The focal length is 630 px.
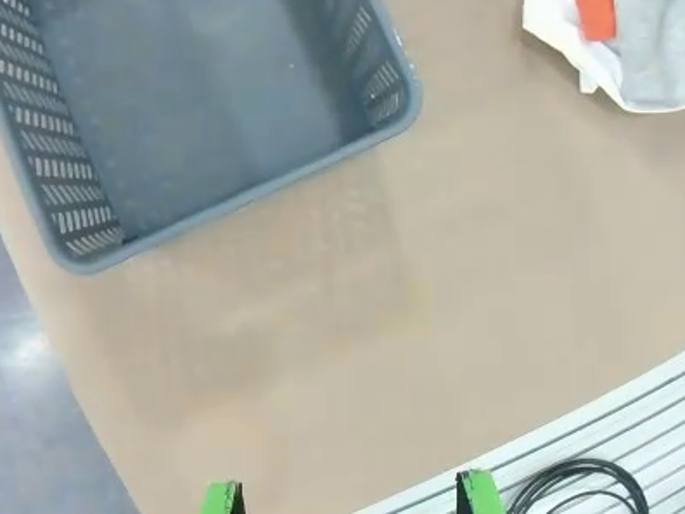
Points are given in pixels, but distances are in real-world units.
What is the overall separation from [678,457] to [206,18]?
0.69 metres

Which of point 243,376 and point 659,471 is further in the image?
point 659,471

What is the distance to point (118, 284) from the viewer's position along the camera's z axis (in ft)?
1.48

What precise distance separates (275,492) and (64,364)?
0.646ft

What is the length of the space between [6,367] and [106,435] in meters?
1.04

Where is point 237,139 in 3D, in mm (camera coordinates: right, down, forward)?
(-76, -86, 445)

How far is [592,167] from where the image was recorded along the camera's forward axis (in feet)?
1.54

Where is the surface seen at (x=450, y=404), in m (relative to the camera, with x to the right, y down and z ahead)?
(0.085, 0.115, 0.477)

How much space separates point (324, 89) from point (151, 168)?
13.8cm

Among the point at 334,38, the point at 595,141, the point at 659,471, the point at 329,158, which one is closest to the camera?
the point at 329,158

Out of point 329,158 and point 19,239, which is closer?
point 329,158

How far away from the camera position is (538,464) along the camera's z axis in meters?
0.64

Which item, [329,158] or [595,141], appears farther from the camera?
[595,141]

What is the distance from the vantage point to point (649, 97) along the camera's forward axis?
1.439 ft

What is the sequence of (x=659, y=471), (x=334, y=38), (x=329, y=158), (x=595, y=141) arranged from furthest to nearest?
(x=659, y=471) → (x=595, y=141) → (x=334, y=38) → (x=329, y=158)

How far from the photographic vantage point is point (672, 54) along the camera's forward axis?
0.40 metres

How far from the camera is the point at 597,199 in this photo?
0.47 meters

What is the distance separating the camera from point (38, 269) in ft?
1.46

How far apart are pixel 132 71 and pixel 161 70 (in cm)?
2.3

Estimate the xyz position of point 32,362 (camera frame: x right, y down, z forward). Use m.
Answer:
(-0.719, 0.232, 1.310)

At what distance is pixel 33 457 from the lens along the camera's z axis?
1.33 m

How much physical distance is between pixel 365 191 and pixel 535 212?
0.436ft

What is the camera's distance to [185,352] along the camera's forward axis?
45.9cm
